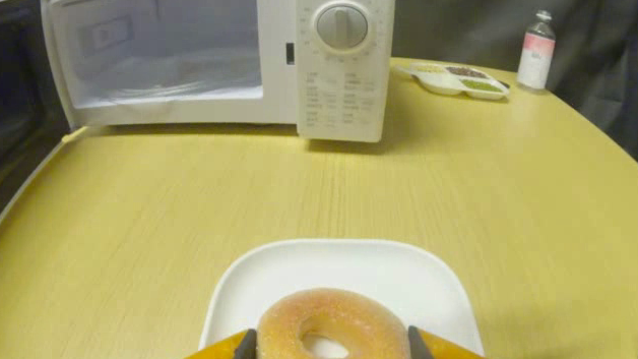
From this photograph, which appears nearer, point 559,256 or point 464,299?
point 464,299

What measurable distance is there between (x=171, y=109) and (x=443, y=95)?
37.1 cm

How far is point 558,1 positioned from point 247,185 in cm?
85.4

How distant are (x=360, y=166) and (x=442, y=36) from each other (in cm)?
55.4

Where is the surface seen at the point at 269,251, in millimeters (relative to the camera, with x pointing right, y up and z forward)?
(-32, -52, 201)

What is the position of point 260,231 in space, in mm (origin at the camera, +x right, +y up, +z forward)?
(-41, -40, 220)

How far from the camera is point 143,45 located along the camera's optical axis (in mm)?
297

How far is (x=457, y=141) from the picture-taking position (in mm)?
328

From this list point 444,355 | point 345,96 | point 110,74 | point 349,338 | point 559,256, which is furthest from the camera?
point 110,74

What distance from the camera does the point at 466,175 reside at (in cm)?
27.6

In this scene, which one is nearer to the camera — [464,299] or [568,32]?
[464,299]

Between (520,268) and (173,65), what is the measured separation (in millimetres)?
388

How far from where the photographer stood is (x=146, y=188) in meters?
0.262

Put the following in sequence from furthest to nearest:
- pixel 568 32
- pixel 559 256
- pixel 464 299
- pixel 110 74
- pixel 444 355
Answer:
1. pixel 568 32
2. pixel 110 74
3. pixel 559 256
4. pixel 464 299
5. pixel 444 355

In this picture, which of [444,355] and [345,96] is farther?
[345,96]

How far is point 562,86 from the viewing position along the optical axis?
64.6cm

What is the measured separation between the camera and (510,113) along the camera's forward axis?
40.5 cm

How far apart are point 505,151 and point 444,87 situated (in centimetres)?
17.1

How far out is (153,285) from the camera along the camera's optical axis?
0.177 meters

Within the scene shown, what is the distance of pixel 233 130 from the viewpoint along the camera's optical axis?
0.348 metres

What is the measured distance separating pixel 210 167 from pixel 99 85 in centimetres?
22.1

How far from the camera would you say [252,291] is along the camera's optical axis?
0.584ft

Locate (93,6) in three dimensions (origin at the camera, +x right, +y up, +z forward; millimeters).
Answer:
(-264, 236, 259)
